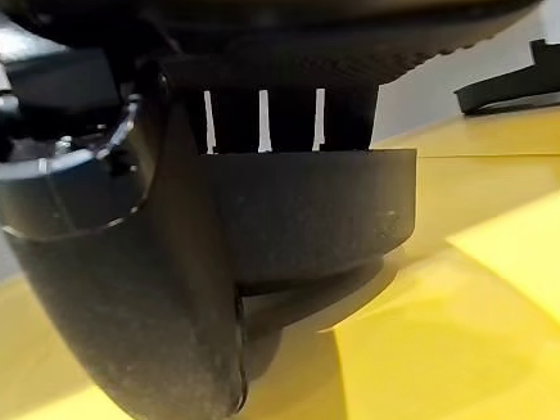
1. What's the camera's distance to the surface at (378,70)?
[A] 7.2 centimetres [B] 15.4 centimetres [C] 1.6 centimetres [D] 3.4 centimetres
A
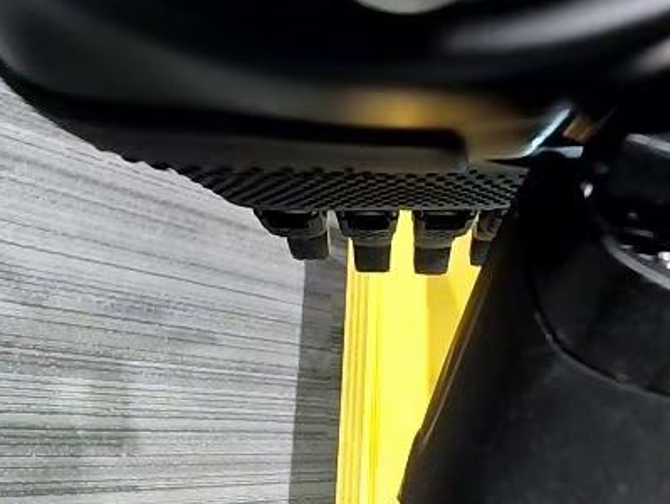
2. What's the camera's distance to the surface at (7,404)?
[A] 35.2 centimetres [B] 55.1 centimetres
B
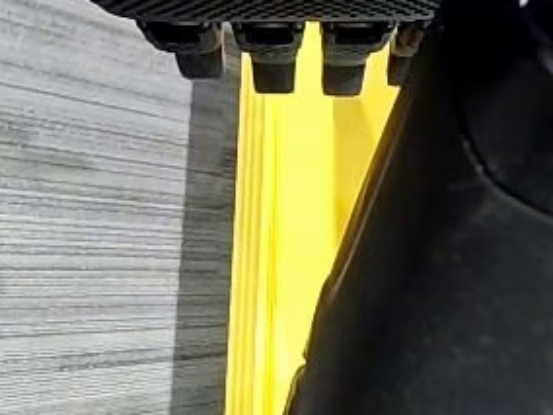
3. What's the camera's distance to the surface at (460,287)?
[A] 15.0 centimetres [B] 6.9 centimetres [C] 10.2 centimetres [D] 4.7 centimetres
B
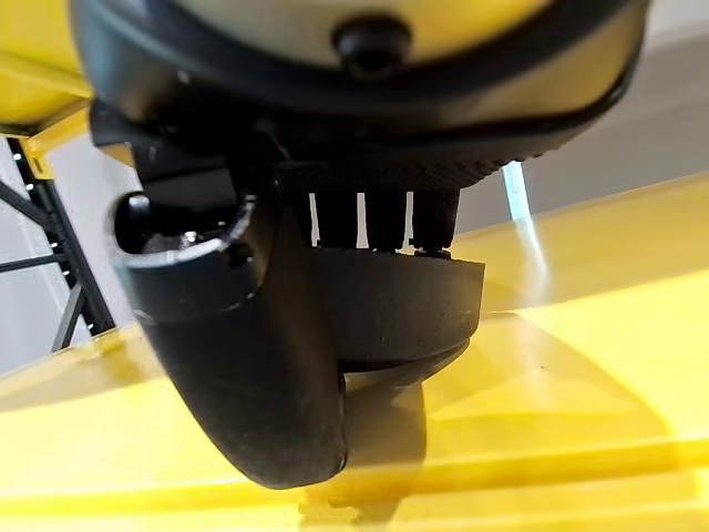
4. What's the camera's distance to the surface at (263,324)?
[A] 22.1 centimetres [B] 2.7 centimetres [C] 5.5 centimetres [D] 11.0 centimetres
C
